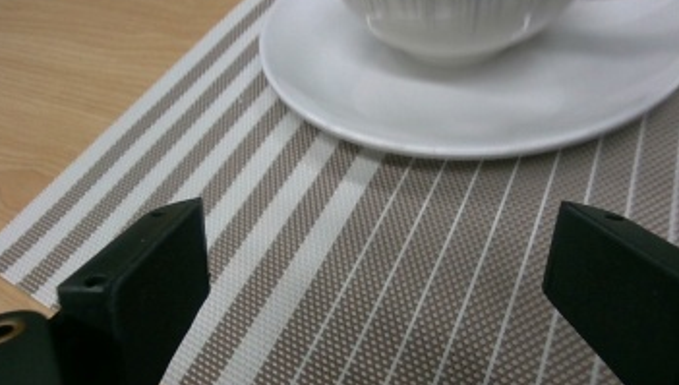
Q1. Given point (517, 355) and point (144, 74), return the one closer to the camera.
A1. point (517, 355)

Q2. Which is at less depth: point (623, 304) or point (676, 74)?
A2. point (623, 304)

Q3. Is point (414, 45) more remote from the camera than point (246, 18)? Reply YES or NO.
A3. NO

